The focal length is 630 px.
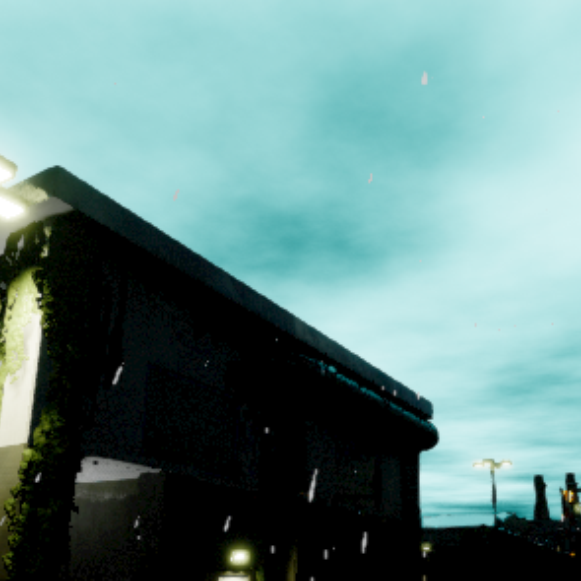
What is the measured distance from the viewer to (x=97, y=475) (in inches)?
630

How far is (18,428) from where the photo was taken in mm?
12319

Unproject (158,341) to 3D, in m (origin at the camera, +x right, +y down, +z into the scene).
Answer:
(-3.47, 1.49, 16.67)

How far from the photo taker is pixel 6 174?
490 inches

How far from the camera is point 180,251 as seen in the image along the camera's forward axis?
16.5 meters

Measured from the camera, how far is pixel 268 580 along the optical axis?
707 inches

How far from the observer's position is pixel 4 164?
40.4 feet

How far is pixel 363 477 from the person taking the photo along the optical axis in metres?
25.2

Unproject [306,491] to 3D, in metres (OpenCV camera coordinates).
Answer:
(0.53, 6.80, 20.15)

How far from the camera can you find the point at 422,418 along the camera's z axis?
92.0 ft

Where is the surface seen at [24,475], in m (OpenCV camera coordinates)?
(-5.13, 3.64, 11.76)

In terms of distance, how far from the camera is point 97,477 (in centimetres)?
1636
